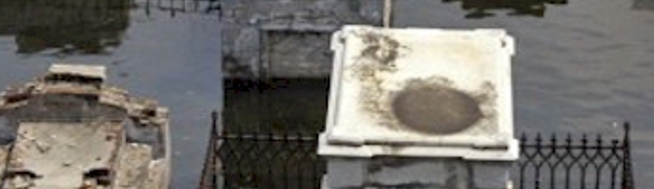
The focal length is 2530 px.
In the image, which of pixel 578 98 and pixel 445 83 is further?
pixel 578 98

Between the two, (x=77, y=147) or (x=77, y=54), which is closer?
(x=77, y=147)

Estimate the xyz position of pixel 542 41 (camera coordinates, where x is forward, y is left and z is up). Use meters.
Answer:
(38.43, -3.27, 0.81)

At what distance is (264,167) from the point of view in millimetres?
33014

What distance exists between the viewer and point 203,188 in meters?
30.8

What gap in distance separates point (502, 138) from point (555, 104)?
30.6ft

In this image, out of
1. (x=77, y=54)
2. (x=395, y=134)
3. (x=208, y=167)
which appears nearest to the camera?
(x=395, y=134)

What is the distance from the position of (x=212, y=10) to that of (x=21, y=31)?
9.86 ft

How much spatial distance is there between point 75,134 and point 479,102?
594cm

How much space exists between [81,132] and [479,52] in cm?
535

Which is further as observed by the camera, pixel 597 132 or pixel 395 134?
pixel 597 132

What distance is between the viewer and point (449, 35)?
95.8 ft

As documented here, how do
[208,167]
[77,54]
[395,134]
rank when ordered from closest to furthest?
[395,134]
[208,167]
[77,54]

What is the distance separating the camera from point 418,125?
2685 centimetres

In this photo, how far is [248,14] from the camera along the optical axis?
35.3m

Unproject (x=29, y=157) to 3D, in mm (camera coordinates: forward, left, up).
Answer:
(30335, 3578, -757)

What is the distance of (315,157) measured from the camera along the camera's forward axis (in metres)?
33.2

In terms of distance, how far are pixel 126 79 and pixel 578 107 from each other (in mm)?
6536

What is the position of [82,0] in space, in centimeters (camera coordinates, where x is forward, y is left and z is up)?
(4051, 392, 150)

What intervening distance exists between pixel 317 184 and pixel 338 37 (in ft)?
12.7

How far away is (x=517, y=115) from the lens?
3503 centimetres

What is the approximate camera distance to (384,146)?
26201 mm

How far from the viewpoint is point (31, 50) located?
38083mm
